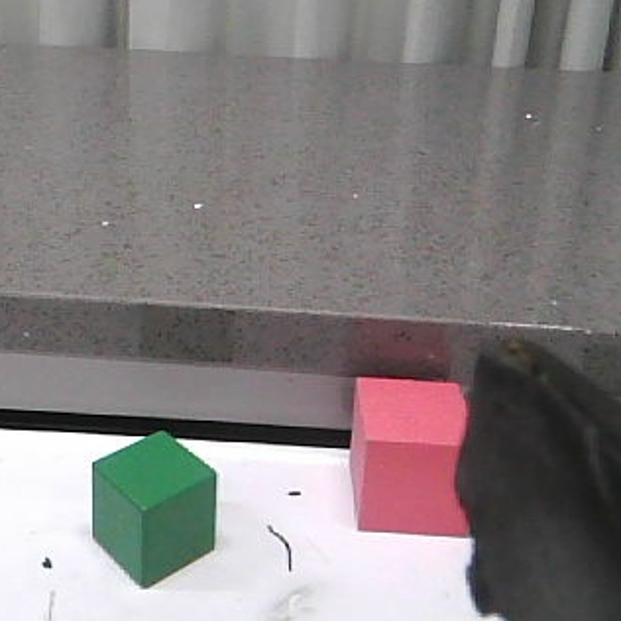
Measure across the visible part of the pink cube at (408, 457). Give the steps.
Physical size ≈ 8.2 cm
Opposite edges: (408, 380), (408, 531)
Size in the image = 531 - 380 = 151 px
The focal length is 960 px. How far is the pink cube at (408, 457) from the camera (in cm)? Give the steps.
Depth = focal length × physical size / size in the image = 960 × 8.2 / 151 = 52.1 cm
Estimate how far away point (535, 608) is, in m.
0.093
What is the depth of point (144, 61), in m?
1.125
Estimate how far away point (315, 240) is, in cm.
66.8
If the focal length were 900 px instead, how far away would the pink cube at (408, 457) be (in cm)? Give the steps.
Depth = focal length × physical size / size in the image = 900 × 8.2 / 151 = 48.9 cm
